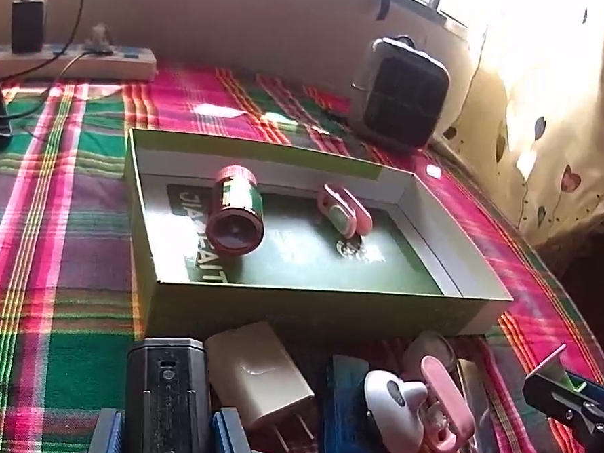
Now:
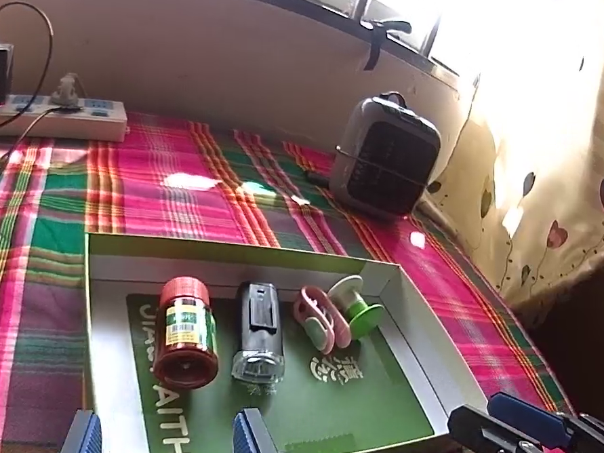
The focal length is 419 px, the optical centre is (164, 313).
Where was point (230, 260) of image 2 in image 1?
[261, 158]
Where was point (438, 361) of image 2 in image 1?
[455, 257]
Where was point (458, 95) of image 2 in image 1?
[468, 45]
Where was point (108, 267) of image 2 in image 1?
[150, 162]
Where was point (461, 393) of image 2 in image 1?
[477, 284]
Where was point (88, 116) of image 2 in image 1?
[120, 58]
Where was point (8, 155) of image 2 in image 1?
[48, 91]
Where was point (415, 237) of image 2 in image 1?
[431, 169]
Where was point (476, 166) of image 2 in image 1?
[489, 113]
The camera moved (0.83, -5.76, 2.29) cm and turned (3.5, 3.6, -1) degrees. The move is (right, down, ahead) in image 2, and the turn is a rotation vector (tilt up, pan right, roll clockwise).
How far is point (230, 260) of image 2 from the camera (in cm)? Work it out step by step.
Same point in image 1: (261, 158)
Lens distortion: too large to triangulate
Depth by eye ≈ 26.0 cm
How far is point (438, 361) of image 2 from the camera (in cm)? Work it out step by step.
Same point in image 1: (455, 257)
Lens distortion: too large to triangulate
Depth by eye ≈ 24.9 cm
